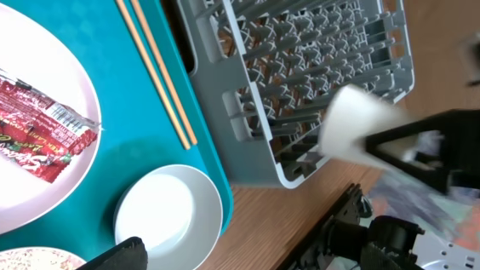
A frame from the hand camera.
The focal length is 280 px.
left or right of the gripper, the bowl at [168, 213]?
left

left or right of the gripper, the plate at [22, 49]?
left

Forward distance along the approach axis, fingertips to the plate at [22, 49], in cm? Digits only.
17.8

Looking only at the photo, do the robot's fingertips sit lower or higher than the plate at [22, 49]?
Lower.

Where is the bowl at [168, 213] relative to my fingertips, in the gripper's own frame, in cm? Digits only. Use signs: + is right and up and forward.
[-10.3, -13.5, 19.1]

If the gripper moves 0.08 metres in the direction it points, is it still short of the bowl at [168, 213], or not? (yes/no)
Yes.

